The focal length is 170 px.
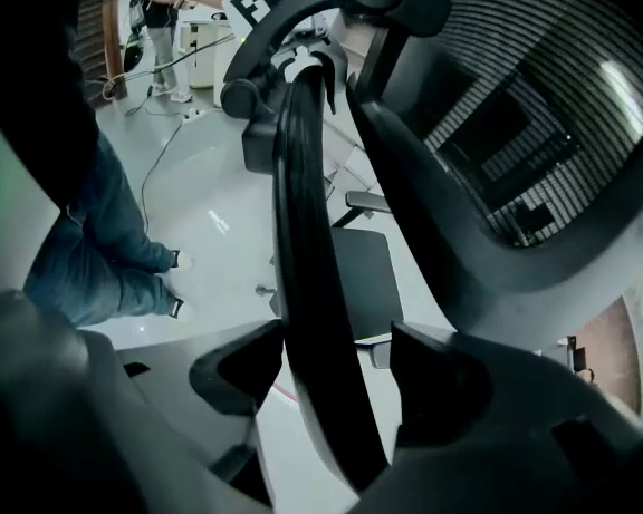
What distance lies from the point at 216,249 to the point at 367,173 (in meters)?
1.018

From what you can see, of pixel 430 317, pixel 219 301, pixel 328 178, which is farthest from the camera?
pixel 430 317

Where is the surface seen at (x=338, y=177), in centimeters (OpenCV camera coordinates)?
(10.2, -48.1, 95.1)

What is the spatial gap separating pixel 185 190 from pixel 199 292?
715 millimetres

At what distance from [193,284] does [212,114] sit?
137.5cm

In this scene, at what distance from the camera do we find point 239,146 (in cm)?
109.7

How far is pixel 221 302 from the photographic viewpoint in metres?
0.900

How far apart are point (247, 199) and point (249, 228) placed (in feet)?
0.806

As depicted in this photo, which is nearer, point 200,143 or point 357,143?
point 357,143

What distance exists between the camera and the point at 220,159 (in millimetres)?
1048

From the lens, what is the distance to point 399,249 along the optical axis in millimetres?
1467

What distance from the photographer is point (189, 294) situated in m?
0.848

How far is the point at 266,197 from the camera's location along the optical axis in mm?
1218

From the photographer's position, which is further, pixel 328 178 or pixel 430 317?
pixel 430 317

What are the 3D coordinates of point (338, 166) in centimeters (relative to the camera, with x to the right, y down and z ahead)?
(12.7, -69.4, 118.1)

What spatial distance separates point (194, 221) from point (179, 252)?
0.236m

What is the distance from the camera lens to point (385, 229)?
148.6 cm

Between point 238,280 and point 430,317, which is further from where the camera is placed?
point 430,317

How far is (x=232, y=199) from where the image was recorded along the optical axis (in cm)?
112.3

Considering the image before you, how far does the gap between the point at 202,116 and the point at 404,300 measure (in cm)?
230.5

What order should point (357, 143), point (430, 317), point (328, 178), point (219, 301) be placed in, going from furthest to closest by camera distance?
point (430, 317)
point (328, 178)
point (219, 301)
point (357, 143)

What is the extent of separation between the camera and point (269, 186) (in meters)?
1.259

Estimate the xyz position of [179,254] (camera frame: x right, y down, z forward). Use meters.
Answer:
(-0.891, 0.002, 0.894)
